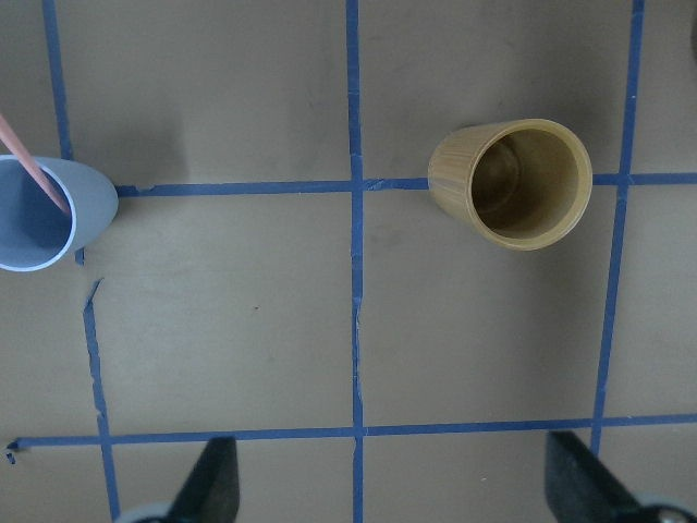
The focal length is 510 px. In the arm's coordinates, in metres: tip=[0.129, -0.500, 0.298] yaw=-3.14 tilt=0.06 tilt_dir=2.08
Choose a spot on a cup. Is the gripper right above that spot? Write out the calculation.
Cup: pixel (44, 213)
Spot straight below the gripper: (353, 270)
Gap right in the picture: about -0.253 m
Gap up in the picture: about 0.060 m
Picture right, in the arm's axes = (cos(yaw), sin(yaw)) = (cos(-3.14), sin(-3.14)) = (-1.000, -0.002)
Picture up, in the arm's axes = (-sin(yaw), cos(yaw)) = (0.002, -1.000)
Move = gap right * picture right + gap up * picture up = -0.253 * (-1.000, -0.002) + 0.060 * (0.002, -1.000) = (0.253, -0.059) m
Goal = tip + move = (0.129, -0.500) + (0.253, -0.059) = (0.382, -0.559) m
Length of the move = sqrt(0.253^2 + (-0.059)^2) = 0.260 m
Lined up (within 0.02 m)? 0.260 >= 0.02, so no
